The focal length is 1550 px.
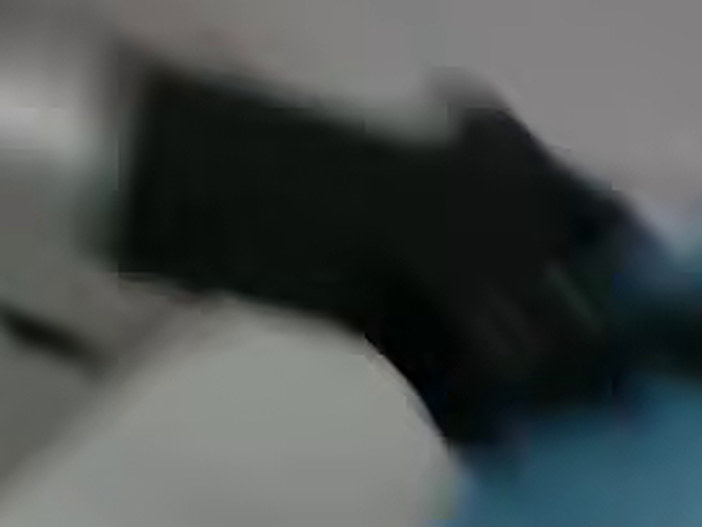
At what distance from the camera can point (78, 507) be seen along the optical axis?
2.407 feet

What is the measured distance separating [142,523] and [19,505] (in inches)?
4.20

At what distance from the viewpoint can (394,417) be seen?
2.127 feet

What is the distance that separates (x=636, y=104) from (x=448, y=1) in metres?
0.09

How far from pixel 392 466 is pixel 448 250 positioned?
1.033ft

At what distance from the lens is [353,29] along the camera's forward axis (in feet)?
2.23

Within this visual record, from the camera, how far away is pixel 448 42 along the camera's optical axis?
2.102 ft

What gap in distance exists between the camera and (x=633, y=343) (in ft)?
1.04

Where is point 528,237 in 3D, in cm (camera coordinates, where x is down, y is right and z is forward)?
(-0.5, 3.6, 32.1)

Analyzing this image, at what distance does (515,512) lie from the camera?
13.52 inches

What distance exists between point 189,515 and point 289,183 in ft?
1.25

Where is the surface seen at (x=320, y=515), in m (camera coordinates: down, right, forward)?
(0.102, -0.012, 0.622)

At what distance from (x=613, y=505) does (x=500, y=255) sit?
0.06m

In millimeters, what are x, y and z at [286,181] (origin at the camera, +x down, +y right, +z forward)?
(-17, -13, 321)

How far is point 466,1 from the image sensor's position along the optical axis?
61.5cm

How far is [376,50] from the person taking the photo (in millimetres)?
678

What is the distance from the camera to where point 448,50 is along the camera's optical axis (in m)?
0.65
